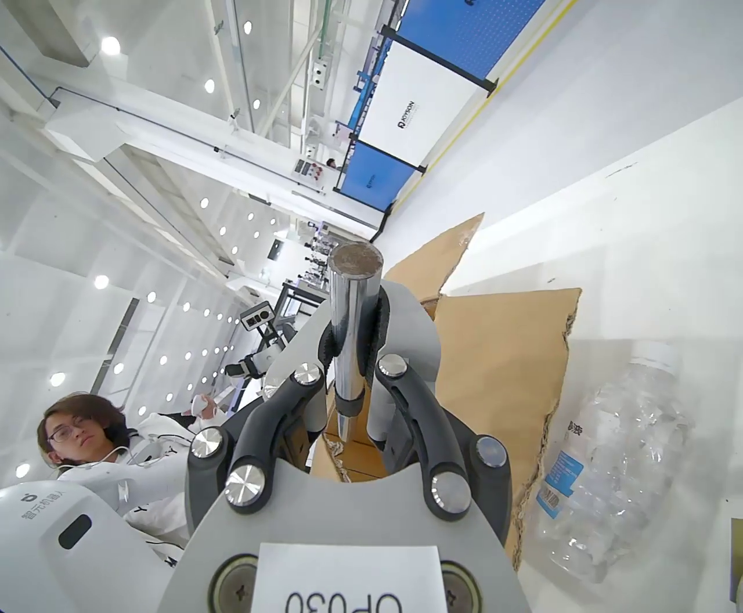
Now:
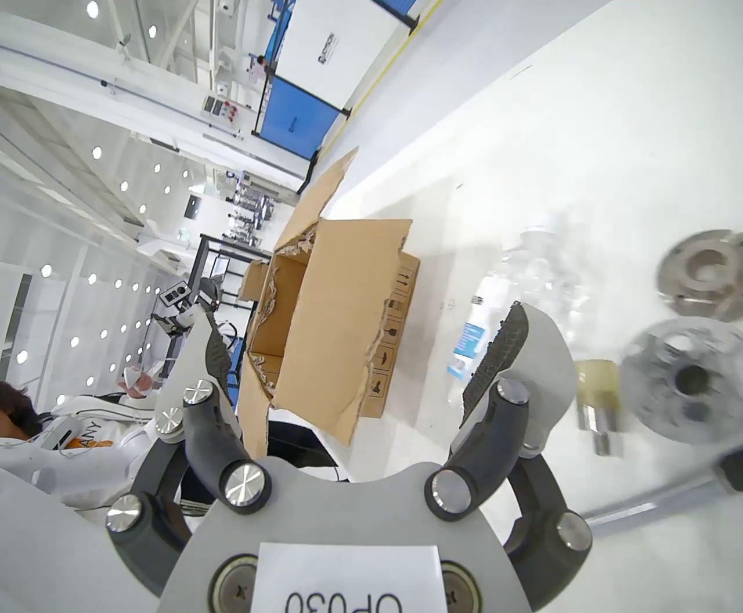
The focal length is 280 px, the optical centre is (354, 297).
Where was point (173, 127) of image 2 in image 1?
[268, 185]
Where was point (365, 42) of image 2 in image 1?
[441, 107]
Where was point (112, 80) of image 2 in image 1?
[223, 146]
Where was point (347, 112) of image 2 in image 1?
[422, 169]
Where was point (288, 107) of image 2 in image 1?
[368, 166]
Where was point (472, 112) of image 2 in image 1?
[562, 204]
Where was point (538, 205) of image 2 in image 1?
[645, 323]
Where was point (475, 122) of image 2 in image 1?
[566, 215]
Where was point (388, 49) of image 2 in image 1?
[462, 111]
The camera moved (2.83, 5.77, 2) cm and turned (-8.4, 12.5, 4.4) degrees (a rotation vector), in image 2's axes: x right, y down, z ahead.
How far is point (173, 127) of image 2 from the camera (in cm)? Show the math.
Same point in image 1: (268, 185)
Lens distortion: small
With the camera's turn undone = (268, 185) rotated by (8.4, -12.5, -4.4) degrees = (173, 129)
Shift in y = 129 - 127 = 2 px, too small to triangulate
Depth ≈ 315.2 cm
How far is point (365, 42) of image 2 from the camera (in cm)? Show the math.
Same point in image 1: (441, 107)
Lens distortion: too large to triangulate
Depth ≈ 260.4 cm
